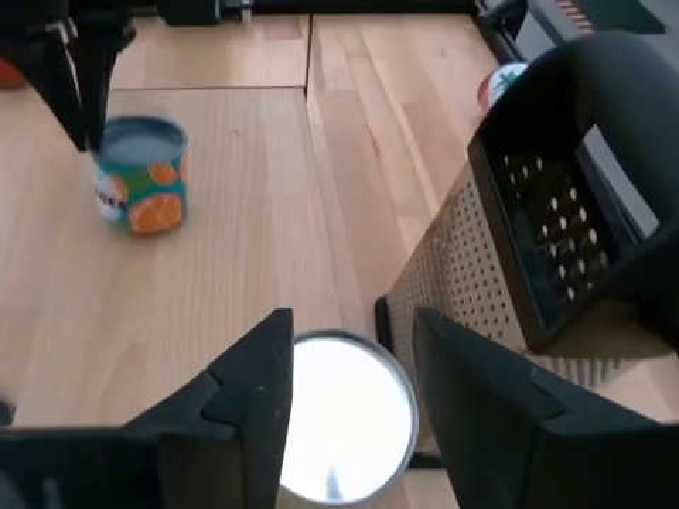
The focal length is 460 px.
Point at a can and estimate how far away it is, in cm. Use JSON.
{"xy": [142, 154], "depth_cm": 29.7}
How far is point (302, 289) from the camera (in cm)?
32.1
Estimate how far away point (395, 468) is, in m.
0.169
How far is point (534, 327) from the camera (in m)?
0.163
